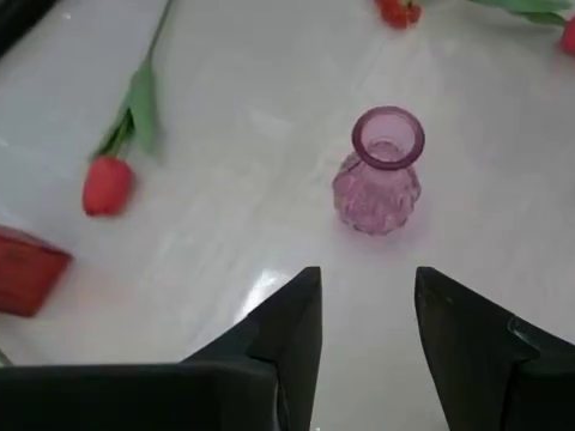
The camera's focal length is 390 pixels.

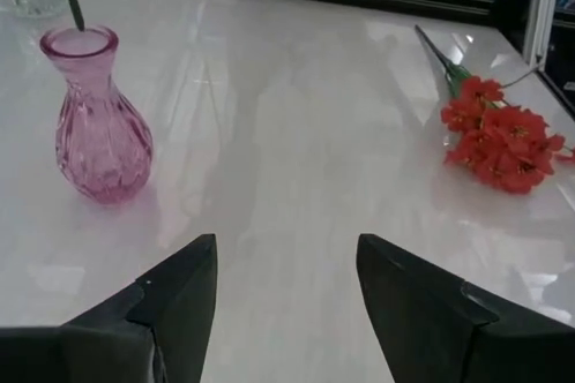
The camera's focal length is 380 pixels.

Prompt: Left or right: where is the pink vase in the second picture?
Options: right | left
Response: left

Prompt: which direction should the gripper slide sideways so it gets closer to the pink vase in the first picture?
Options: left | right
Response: right

